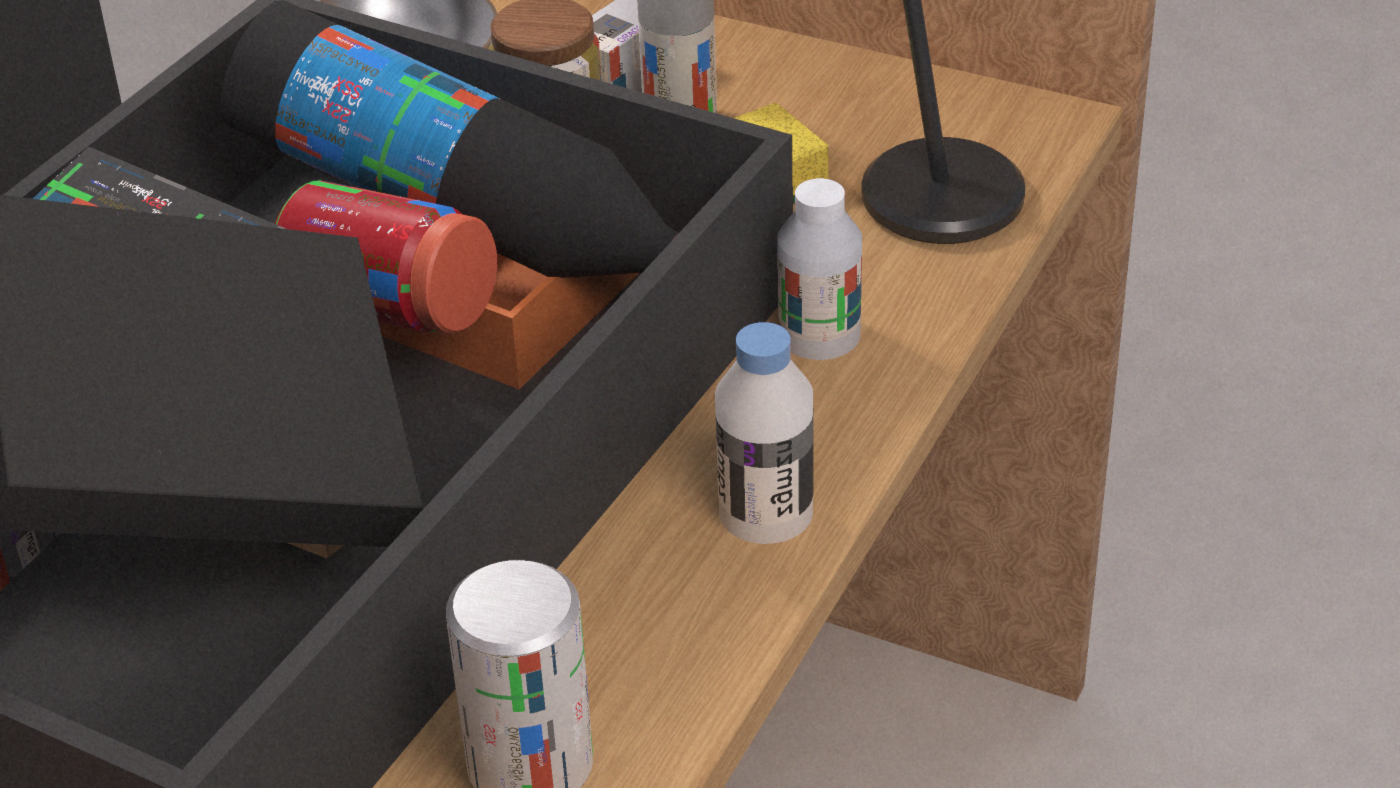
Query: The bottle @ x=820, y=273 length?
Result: About 0.12 metres, I think.
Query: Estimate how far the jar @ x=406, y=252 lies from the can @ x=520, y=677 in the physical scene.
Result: The distance is about 0.32 metres.
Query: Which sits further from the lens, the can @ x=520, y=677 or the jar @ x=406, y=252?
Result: Looks like the jar.
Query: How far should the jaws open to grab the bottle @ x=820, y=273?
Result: It's about 0.05 metres across.
